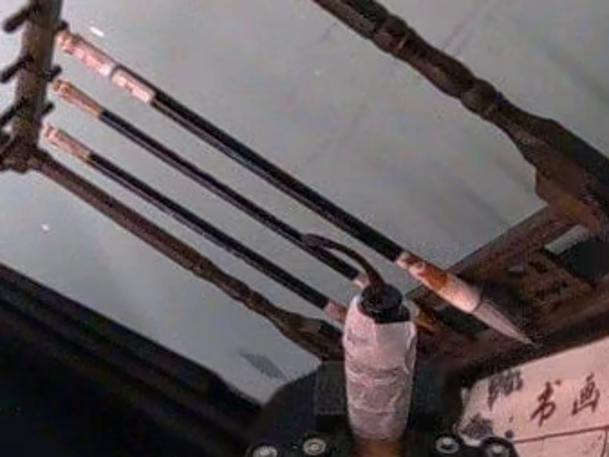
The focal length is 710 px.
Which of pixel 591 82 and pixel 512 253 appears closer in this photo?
pixel 512 253

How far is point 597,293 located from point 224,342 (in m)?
0.694

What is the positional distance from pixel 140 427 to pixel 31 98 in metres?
0.745

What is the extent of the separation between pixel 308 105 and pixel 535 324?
0.714 ft

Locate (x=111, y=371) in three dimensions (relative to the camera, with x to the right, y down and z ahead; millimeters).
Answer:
(-272, 199, 1045)

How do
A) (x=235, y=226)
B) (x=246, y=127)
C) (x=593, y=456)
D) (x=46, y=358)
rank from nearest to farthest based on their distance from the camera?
(x=593, y=456)
(x=246, y=127)
(x=235, y=226)
(x=46, y=358)

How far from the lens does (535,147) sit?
0.256 metres

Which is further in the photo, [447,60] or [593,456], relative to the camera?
[593,456]

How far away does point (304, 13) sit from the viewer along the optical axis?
1.356 feet

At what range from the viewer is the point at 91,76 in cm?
54.8

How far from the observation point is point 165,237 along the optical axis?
1.482 ft

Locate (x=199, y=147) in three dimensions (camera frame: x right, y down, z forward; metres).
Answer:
(-0.083, -0.066, 0.571)

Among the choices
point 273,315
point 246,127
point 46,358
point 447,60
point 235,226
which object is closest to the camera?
point 447,60

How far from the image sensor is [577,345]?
40.4cm

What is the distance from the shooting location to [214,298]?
84.7 centimetres

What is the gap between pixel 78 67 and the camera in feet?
1.789

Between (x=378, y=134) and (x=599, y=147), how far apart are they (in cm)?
14.3

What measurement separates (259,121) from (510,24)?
0.713 feet

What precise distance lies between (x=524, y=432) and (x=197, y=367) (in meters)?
0.723

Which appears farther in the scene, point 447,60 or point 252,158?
point 252,158

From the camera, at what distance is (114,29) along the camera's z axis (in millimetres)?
501

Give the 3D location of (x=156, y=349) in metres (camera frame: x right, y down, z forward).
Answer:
(-0.214, 0.173, 1.069)

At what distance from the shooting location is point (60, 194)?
2.565ft
